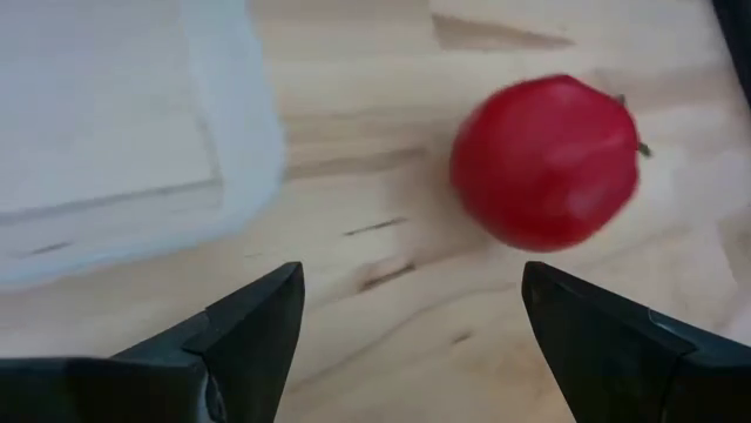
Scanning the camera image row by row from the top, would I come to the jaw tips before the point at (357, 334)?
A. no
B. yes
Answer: B.
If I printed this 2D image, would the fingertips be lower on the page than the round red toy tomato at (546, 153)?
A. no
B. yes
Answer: B.
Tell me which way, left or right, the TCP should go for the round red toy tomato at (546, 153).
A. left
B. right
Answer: B.
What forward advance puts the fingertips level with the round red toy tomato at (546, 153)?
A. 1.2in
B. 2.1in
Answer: A.
